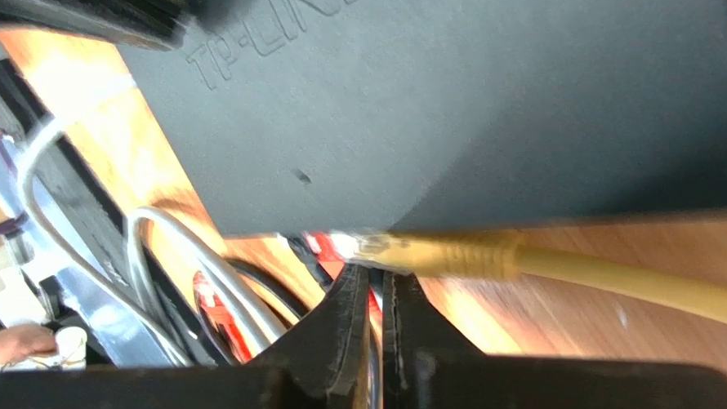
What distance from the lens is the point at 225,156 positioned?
14.7 cm

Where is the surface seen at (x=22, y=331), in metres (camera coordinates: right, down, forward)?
(-0.580, 0.216, 0.898)

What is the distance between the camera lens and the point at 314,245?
16.1 centimetres

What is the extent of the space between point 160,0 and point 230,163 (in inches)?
1.87

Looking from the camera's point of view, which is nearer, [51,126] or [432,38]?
[432,38]

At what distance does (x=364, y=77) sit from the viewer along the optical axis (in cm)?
9.4

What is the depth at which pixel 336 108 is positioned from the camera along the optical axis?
0.10m

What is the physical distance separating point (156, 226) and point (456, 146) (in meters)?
0.28

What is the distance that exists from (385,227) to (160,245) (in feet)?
0.86

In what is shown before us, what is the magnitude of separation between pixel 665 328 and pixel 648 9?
0.240 feet

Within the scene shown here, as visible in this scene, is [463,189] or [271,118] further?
[271,118]

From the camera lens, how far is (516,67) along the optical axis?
0.235ft

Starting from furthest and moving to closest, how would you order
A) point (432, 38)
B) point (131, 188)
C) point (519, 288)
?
point (131, 188)
point (519, 288)
point (432, 38)

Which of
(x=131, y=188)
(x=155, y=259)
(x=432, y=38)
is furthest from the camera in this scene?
(x=155, y=259)

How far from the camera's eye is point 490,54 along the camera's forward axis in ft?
0.24

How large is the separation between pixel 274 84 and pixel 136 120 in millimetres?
173

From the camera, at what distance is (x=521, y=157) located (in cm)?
7.9

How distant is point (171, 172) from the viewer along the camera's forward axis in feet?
0.85

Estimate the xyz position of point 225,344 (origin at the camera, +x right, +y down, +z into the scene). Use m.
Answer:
(-0.087, 0.088, 0.334)

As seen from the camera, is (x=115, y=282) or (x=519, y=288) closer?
(x=519, y=288)

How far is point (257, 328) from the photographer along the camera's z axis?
228mm

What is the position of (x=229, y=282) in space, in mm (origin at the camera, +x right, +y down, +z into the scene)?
(-59, 35, 233)
